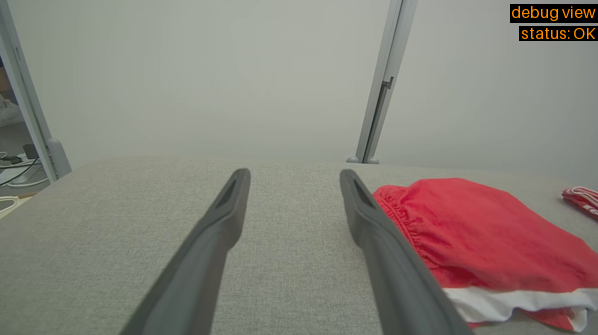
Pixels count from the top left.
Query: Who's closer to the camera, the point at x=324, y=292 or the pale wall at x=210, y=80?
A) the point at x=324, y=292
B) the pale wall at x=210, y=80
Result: A
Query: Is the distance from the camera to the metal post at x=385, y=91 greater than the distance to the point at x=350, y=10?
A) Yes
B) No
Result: A
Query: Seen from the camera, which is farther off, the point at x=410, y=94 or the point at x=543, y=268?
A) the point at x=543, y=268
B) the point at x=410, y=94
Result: B
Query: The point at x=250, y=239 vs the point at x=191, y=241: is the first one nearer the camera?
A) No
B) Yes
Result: A
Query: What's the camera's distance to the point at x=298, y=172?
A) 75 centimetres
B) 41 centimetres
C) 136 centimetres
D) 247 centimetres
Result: B
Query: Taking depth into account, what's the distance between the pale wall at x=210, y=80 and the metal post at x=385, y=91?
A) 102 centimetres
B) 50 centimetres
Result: B
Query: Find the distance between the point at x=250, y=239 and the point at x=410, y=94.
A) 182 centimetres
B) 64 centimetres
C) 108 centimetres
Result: B
